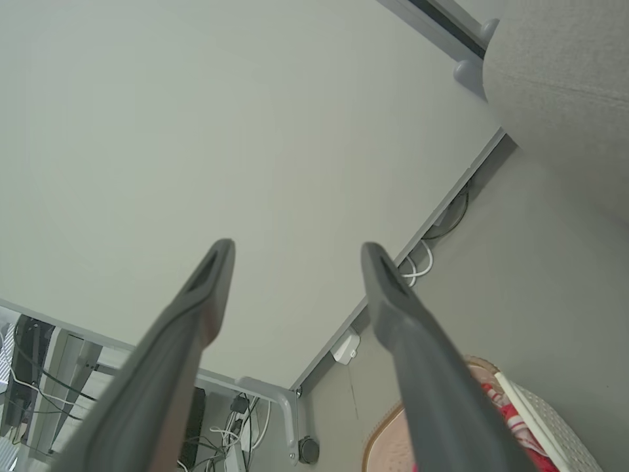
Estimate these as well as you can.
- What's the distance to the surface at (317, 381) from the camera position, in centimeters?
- That's 100.8 centimeters.
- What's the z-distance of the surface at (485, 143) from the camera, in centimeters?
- About 67.7 centimeters from the camera.
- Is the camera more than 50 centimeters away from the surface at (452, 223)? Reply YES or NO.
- YES
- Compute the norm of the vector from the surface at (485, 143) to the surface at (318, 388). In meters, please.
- Straight line: 0.809 meters.
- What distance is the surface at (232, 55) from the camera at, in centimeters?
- It's 54.4 centimeters away.
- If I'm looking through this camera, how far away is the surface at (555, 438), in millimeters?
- That's 305 millimeters.
